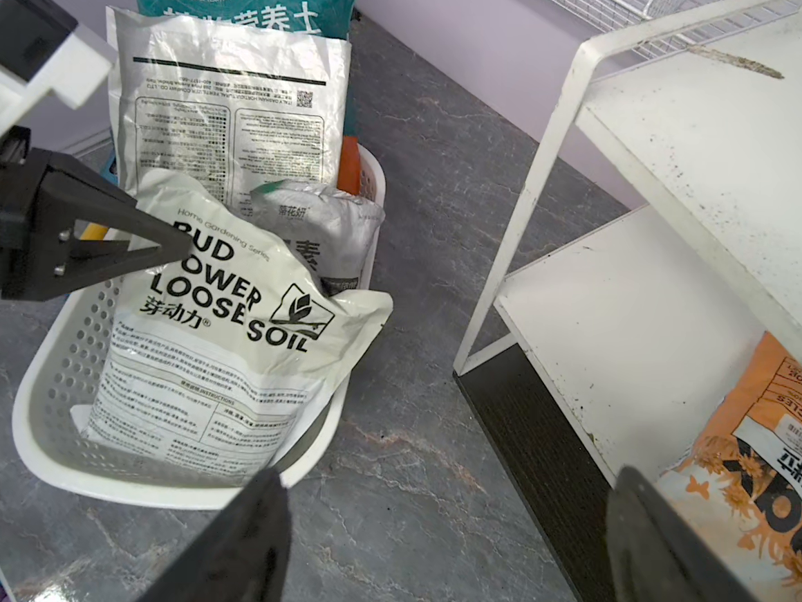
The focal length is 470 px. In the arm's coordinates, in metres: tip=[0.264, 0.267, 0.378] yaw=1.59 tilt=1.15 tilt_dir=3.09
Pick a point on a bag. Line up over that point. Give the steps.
Bag: pixel (235, 352)
Spot straight below the gripper: (377, 598)
Gap right in the picture ≈ -0.113 m
Gap up in the picture ≈ 0.115 m
Picture right, in the arm's axes = (cos(yaw), sin(yaw)) = (cos(1.59), sin(1.59)) = (-0.019, 1.000)
Picture up, in the arm's axes = (-sin(yaw), cos(yaw)) = (-1.000, -0.019)
Move = gap right × picture right + gap up × picture up = -0.113 × (-0.019, 1.000) + 0.115 × (-1.000, -0.019) = (-0.113, -0.115) m
Goal = tip + move = (0.264, 0.267) + (-0.113, -0.115) = (0.151, 0.152) m
Distance to move = √((-0.113)² + (-0.115)²) = 0.161 m
Lined up to begin with (within 0.02 m)? 0.161 ≥ 0.02, so no
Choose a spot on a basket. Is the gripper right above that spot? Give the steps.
Basket: pixel (83, 467)
Spot straight below the gripper: (377, 598)
Gap right in the picture ≈ -0.223 m
Gap up in the picture ≈ 0.065 m
Picture right, in the arm's axes = (cos(yaw), sin(yaw)) = (cos(1.59), sin(1.59)) = (-0.019, 1.000)
Picture up, in the arm's axes = (-sin(yaw), cos(yaw)) = (-1.000, -0.019)
Move = gap right × picture right + gap up × picture up = -0.223 × (-0.019, 1.000) + 0.065 × (-1.000, -0.019) = (-0.061, -0.224) m
Goal = tip + move = (0.264, 0.267) + (-0.061, -0.224) = (0.203, 0.043) m
Distance to move = √((-0.061)² + (-0.224)²) = 0.232 m
Lined up (within 0.02 m)? 0.232 ≥ 0.02, so no
